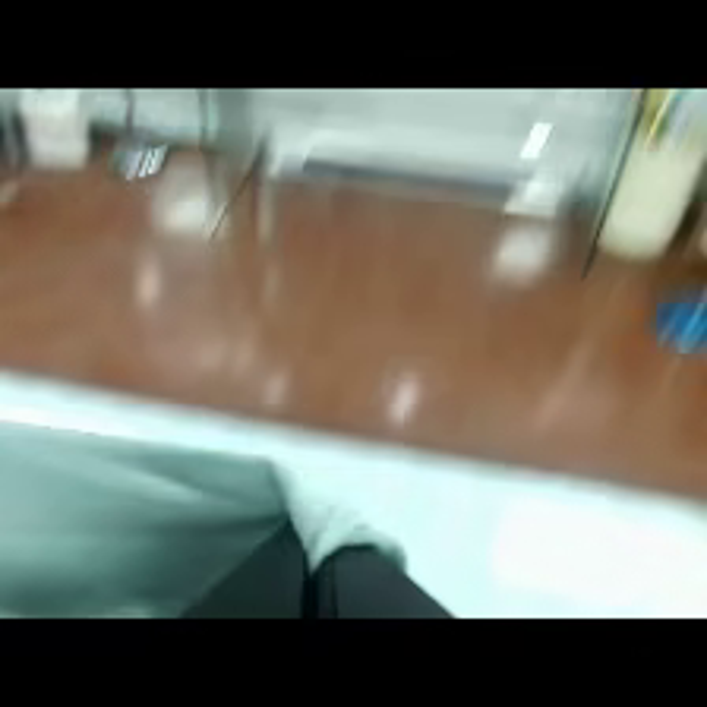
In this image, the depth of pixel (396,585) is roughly 0.145 m.
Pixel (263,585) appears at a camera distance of 0.144 m.
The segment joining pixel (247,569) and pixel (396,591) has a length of 0.032 m.
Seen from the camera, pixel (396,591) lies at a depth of 0.142 m.
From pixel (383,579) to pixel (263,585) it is 0.025 m.
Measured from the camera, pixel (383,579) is 0.149 m away.
